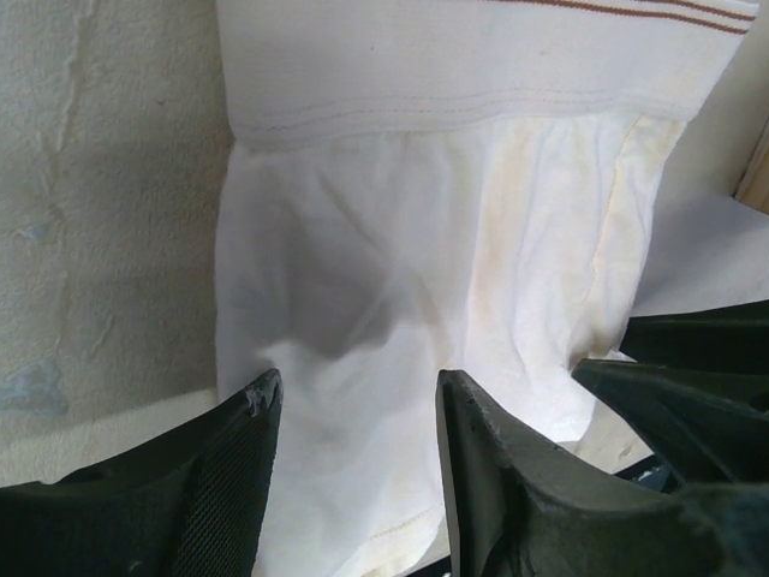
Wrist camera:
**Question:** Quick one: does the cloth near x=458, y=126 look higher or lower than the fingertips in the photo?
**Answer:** higher

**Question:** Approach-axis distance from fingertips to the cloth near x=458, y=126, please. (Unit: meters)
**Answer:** 0.046 meters

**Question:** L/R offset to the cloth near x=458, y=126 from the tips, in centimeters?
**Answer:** right 2.4 centimeters

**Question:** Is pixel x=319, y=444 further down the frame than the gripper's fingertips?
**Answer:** yes

